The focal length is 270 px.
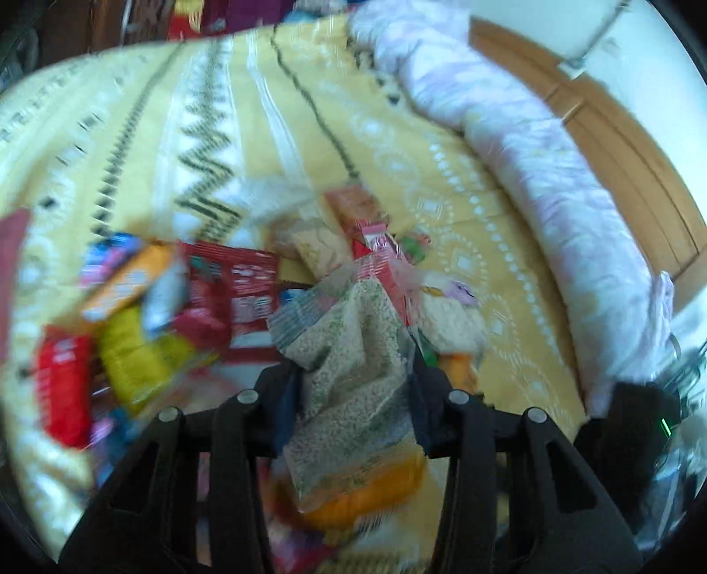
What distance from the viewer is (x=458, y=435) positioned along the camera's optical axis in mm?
62

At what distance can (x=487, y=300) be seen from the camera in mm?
322

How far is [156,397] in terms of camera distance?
0.138 m

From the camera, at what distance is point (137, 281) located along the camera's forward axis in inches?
6.04

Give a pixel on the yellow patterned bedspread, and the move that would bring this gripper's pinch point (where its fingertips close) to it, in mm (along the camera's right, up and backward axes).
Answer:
(398, 146), offset (89, 277, -309)

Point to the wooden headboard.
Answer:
[619, 133]

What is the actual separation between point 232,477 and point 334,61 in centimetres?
99.0

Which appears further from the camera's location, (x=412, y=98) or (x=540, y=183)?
(x=412, y=98)

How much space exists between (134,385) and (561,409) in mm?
459

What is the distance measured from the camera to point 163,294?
164mm

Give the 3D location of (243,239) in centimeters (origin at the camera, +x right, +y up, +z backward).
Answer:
(-10.3, 4.1, -25.0)

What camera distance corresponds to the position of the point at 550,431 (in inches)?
2.12

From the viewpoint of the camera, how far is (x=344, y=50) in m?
0.736

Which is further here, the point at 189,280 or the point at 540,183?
the point at 540,183

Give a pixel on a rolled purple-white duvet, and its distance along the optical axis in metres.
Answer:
[553, 186], 0.335 metres

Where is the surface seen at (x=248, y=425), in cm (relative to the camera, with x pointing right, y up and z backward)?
(-2.9, -4.1, -6.6)

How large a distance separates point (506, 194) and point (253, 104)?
1.611 feet

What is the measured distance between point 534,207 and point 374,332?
394 mm

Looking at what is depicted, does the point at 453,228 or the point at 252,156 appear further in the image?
the point at 453,228

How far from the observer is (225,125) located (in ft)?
1.096
